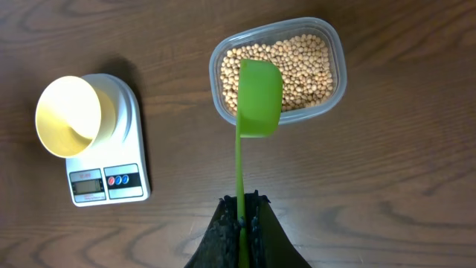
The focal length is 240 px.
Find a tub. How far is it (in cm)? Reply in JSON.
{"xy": [336, 51], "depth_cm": 27.1}
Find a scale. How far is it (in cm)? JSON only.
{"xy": [111, 182], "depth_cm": 40.2}
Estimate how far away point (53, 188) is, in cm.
45.5
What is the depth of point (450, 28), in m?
0.308
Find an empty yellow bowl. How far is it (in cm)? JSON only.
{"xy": [67, 115], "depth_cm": 38.8}
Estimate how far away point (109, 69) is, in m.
0.435
